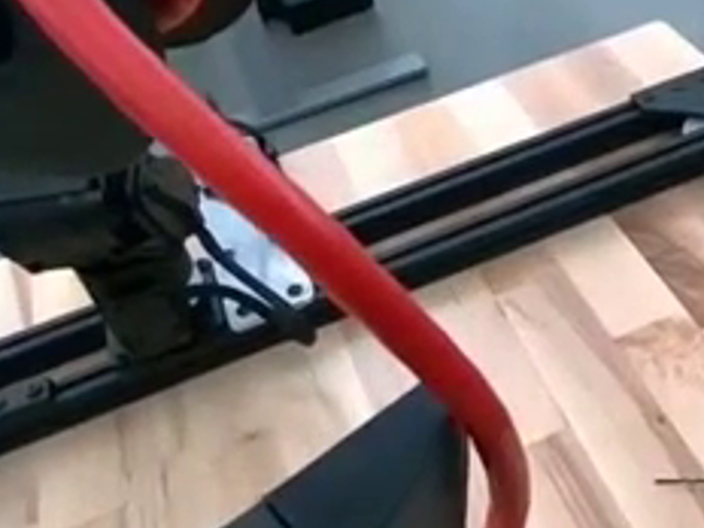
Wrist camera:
The z-distance from the camera to the surface at (650, 520) is 42.7 centimetres.
In the real scene, the surface at (220, 353) and the surface at (371, 350) are separated by 8.7 centimetres, point to point.
The distance from the camera to the surface at (329, 125) exceeds that to the surface at (220, 353) by 165.2 centimetres.
The segment joining the surface at (687, 350) and the surface at (617, 80) has a length of 25.9 centimetres.
